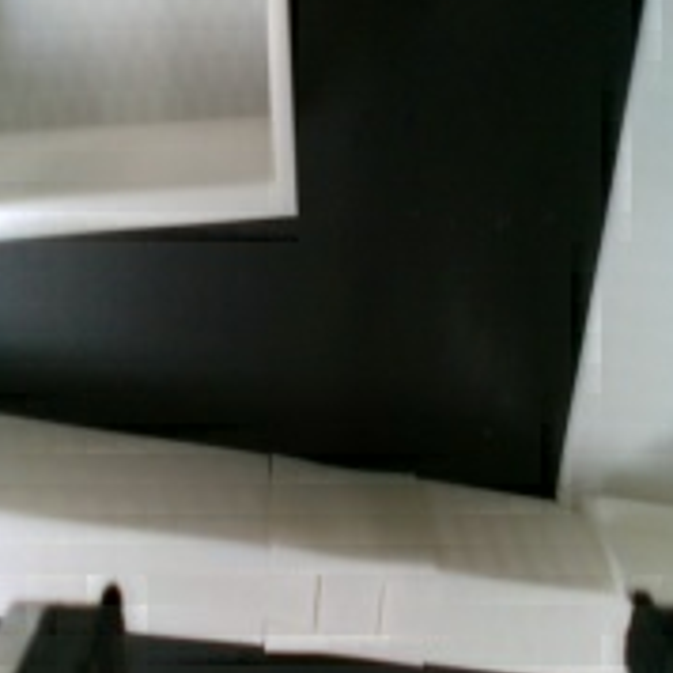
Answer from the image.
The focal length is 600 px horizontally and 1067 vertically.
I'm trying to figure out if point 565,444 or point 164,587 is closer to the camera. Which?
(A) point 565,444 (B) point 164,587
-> B
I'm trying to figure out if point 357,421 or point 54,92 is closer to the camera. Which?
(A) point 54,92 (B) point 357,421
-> A
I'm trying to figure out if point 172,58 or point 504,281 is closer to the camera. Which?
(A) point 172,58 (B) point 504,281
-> A
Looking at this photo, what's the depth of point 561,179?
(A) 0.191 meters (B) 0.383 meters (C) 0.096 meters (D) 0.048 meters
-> A
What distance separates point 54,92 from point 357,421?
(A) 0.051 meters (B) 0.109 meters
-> B
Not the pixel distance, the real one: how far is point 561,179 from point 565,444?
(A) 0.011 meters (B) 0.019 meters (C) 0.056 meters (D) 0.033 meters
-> C
